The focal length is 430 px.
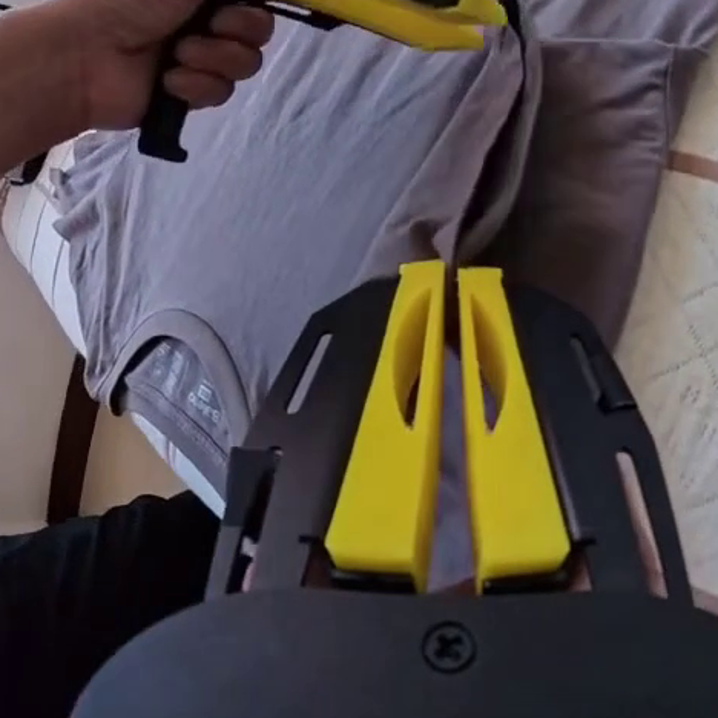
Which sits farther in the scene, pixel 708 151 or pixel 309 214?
pixel 309 214

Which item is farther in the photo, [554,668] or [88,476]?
[88,476]

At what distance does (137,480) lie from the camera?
154.6cm

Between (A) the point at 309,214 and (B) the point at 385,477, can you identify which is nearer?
(B) the point at 385,477

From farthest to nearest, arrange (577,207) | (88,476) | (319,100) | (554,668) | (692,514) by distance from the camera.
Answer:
1. (88,476)
2. (319,100)
3. (577,207)
4. (692,514)
5. (554,668)

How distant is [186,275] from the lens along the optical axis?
331 mm

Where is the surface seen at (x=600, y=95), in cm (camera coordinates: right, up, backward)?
(11.9, 13.7, -17.1)

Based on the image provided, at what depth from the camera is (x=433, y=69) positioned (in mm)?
231

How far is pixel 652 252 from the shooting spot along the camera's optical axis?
162 mm

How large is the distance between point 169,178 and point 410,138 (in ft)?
0.885

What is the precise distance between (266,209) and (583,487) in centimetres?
27.5

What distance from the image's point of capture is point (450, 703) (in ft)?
0.137

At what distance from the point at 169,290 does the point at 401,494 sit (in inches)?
12.89

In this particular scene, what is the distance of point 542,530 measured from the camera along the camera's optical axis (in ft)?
0.199

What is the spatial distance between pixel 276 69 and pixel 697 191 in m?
0.339

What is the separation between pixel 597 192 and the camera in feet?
0.560

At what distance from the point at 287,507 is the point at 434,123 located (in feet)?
0.768

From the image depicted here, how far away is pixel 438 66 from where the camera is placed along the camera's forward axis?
0.229m

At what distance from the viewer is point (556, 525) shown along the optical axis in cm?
6.1

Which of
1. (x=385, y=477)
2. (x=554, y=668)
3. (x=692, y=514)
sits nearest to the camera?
(x=554, y=668)

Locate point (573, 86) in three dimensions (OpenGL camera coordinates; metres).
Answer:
(0.108, 0.145, -0.179)

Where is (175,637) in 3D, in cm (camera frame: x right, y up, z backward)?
(-2.7, -3.9, -5.2)

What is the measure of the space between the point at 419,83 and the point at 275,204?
0.409 feet
